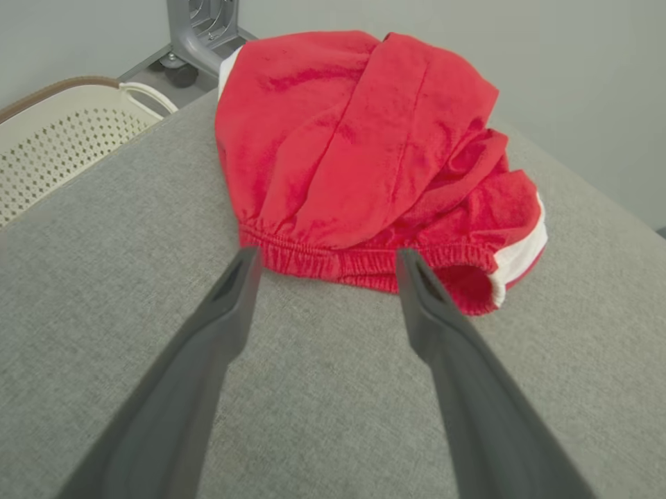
Seen from the camera, which is farther off, pixel column 317, row 98 or pixel column 30, row 283? Answer in JSON.
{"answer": "pixel column 317, row 98"}
Work out whether pixel column 50, row 57 or pixel column 347, row 172 is the more distant one. Answer in JSON.
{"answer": "pixel column 50, row 57"}
How far off is pixel column 601, row 46 from whoever took this picture? Use cm. No need to be exact. Answer in JSON.
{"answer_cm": 46}
Find the depth of pixel column 165, row 57. Use cm. No need to be exact. Answer in JSON.
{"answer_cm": 66}
Estimate how far pixel column 317, row 98 lies from pixel column 601, row 46 in the physical scene. Use cm. No need to be exact. Answer in JSON.
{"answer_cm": 50}
Distance from pixel column 30, row 283 to pixel column 347, row 172? Use cm. No need to be exact. Answer in JSON.
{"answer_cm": 17}
